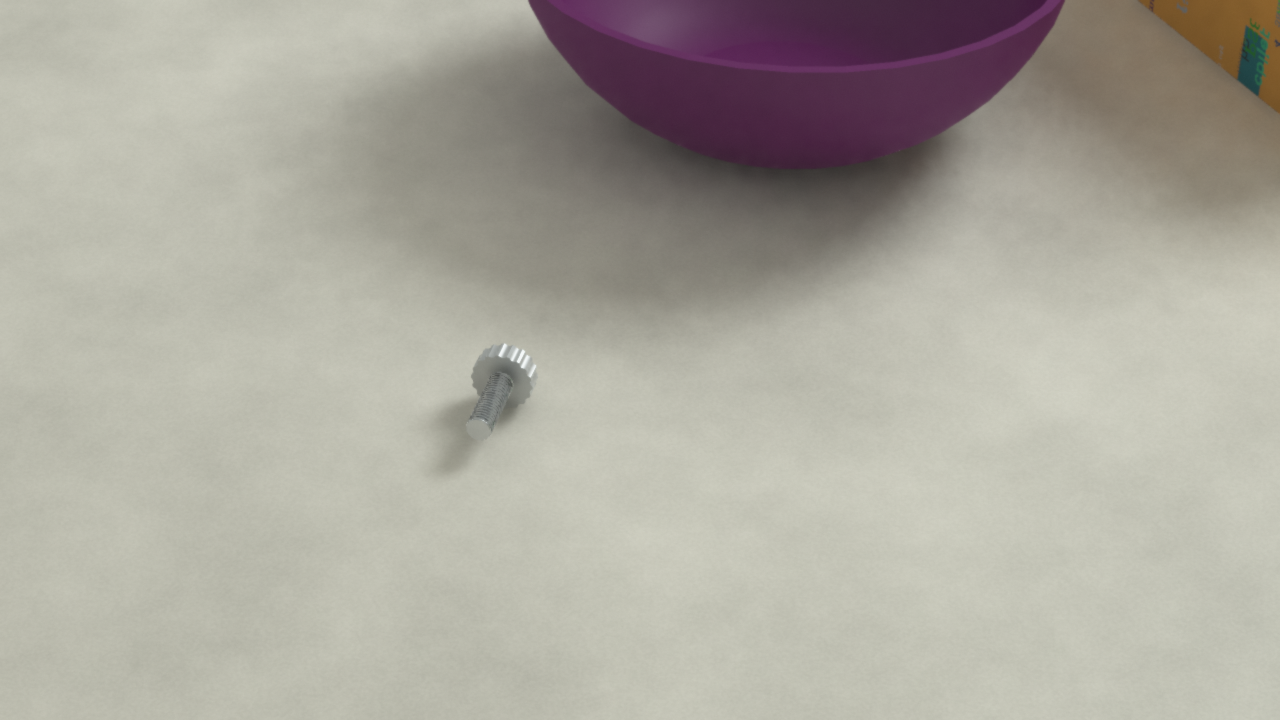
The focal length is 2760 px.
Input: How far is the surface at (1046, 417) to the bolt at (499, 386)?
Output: 12.4 cm.
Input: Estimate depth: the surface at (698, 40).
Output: 76.4 cm.
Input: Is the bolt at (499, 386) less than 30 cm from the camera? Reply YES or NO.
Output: NO.
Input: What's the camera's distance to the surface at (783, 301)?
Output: 66.6 cm.
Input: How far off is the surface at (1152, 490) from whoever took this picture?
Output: 60.6 cm.
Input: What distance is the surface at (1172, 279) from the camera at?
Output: 67.7 cm.
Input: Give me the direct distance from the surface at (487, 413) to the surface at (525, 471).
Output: 1.5 cm.
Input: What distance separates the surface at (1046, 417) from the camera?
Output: 62.8 cm.
